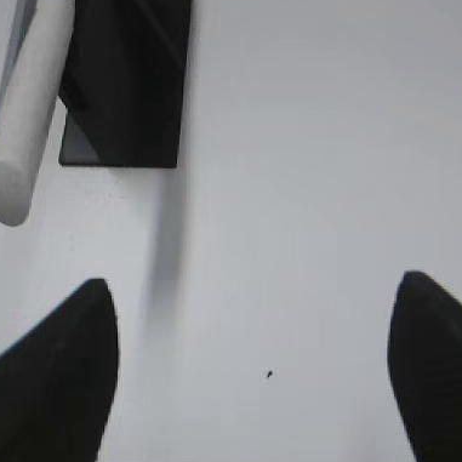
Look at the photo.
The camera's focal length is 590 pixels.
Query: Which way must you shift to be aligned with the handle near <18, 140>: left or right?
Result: left
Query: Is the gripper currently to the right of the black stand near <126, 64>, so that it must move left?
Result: yes
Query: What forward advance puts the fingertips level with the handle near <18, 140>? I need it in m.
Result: approximately 0.130 m
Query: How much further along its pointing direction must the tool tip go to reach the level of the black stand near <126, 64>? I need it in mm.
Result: approximately 277 mm
